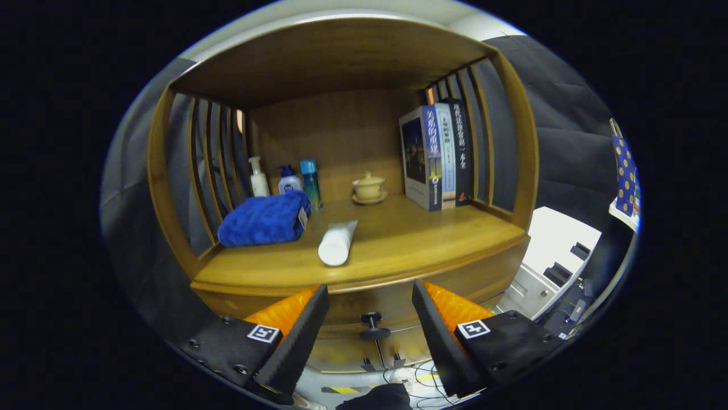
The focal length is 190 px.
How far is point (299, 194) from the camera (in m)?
0.425
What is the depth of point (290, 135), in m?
0.475
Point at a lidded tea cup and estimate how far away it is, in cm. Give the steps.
Position in the image: (369, 188)
Edges: (354, 188), (383, 188)
Apparent size = 383 - 354 = 29 px
Actual size ≈ 7.5 cm
Depth = focal length · actual size / apparent size = 190 · 7.5 / 29 = 49.1 cm
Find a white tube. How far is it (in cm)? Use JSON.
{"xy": [337, 244], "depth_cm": 23.2}
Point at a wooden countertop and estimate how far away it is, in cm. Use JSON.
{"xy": [398, 239], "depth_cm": 29.8}
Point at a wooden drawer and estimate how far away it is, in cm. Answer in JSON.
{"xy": [363, 307], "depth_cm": 21.7}
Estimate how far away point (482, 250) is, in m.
0.233
